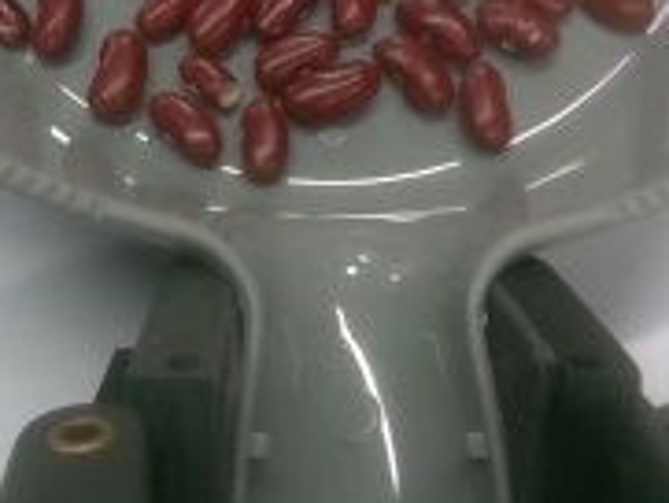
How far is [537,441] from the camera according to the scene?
0.077 m

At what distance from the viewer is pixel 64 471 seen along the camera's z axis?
6.4cm

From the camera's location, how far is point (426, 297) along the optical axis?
3.67 inches

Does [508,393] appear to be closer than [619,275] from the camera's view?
Yes

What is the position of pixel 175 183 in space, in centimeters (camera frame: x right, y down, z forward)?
(-2.5, -1.1, 12.2)

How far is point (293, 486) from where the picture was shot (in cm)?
8.1

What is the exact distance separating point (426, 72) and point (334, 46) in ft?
0.052

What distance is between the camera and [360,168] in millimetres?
126

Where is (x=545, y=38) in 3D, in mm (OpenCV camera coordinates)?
(34, -35, 136)

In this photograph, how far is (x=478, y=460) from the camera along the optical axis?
0.083 meters

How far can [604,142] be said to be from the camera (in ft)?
0.414

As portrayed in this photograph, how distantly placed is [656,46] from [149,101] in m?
0.084

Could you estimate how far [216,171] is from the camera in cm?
12.4

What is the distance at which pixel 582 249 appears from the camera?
0.122 m

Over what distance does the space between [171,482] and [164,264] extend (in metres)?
0.046

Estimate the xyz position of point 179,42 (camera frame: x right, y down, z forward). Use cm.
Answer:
(-2.6, -3.5, 13.4)

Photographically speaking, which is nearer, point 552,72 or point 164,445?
point 164,445

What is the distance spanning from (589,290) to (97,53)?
8.8 centimetres

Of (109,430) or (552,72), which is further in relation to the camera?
(552,72)

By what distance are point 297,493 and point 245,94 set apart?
0.237ft
